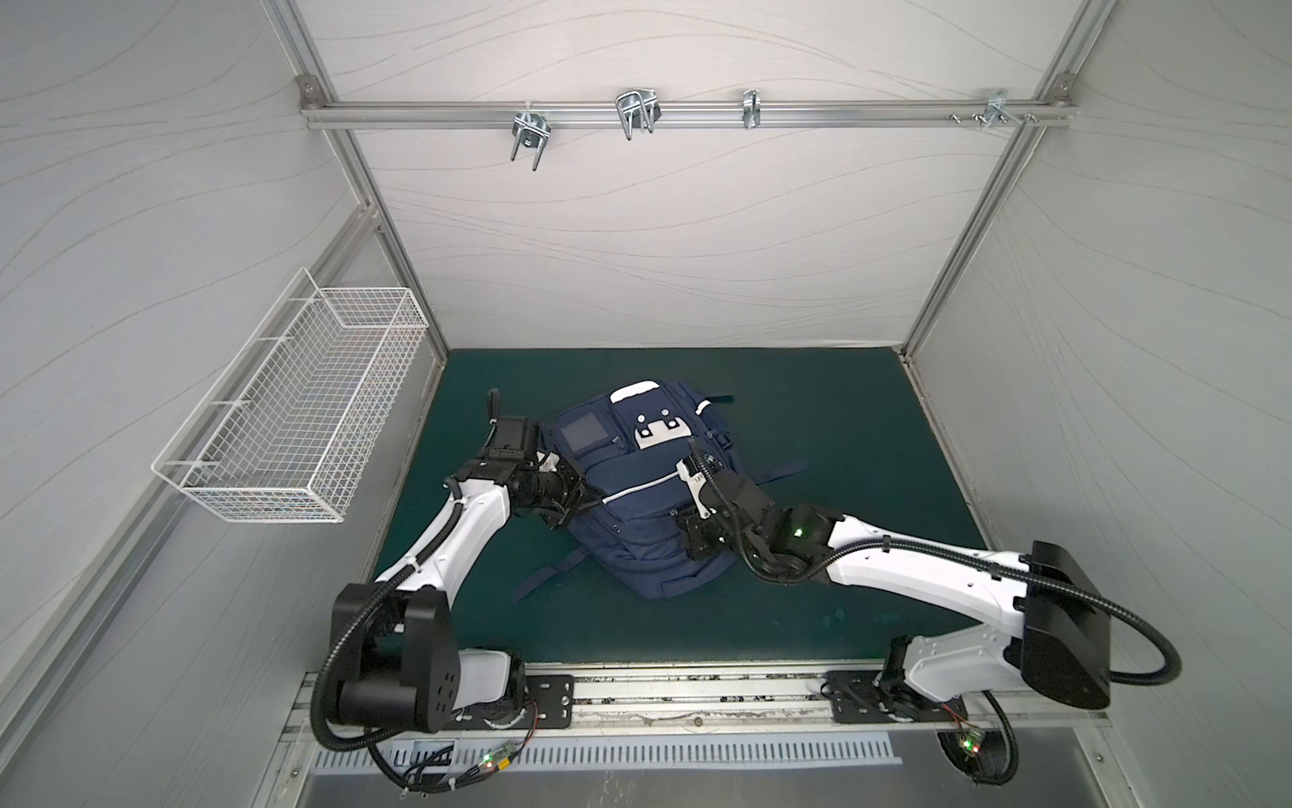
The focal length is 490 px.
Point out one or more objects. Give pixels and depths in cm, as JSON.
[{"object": "white wire basket", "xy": [333, 360], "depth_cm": 77.6}]
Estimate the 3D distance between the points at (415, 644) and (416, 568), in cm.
6.7
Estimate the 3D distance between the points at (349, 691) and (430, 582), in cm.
10.2
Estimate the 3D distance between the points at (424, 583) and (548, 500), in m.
0.289
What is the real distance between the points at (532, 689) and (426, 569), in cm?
41.6
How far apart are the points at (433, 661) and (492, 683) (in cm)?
25.8
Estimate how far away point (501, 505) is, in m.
0.594
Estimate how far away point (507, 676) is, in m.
0.639
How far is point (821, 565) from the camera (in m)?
0.538
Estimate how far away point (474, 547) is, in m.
0.536
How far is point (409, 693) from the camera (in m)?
0.416
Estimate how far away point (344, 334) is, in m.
0.816
